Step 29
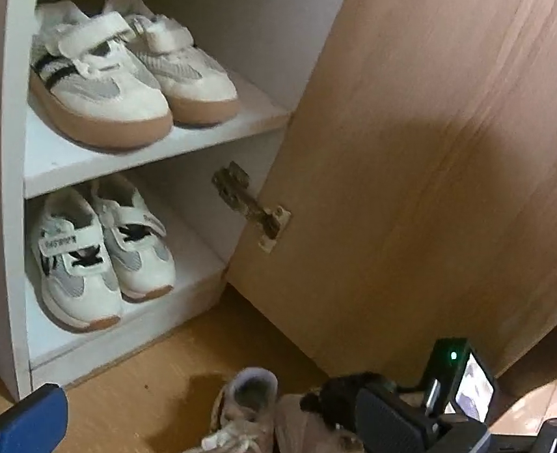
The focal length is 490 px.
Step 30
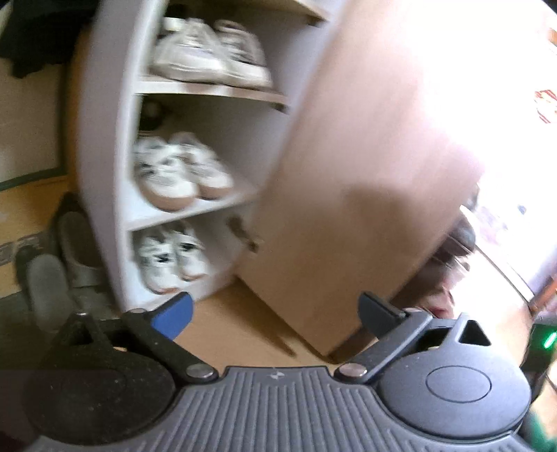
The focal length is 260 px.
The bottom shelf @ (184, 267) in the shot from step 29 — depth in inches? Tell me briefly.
I'd estimate 22.2 inches.
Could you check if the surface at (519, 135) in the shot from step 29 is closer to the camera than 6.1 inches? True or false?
False.
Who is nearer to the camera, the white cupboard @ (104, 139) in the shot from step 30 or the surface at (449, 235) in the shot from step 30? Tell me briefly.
The white cupboard @ (104, 139) in the shot from step 30 is closer.
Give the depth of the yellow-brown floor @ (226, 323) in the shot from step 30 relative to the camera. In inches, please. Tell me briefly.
Its depth is about 23.7 inches.
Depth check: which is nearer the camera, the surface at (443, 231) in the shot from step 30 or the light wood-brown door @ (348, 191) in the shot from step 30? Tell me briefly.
It's the surface at (443, 231) in the shot from step 30.
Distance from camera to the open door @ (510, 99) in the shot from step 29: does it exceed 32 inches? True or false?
False.
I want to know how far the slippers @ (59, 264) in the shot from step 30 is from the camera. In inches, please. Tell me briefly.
It's about 15.8 inches away.
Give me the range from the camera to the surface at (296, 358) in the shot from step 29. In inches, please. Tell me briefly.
Approximately 25.3 inches.
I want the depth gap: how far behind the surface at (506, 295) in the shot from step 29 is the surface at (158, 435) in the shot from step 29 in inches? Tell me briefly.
4.1 inches farther.
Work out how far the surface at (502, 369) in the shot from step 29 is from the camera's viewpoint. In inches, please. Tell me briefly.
About 16.2 inches from the camera.
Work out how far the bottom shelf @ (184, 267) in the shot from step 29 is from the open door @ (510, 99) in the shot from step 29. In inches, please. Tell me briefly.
I'd say 15.6 inches.
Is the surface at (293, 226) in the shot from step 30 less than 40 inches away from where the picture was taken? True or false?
True.
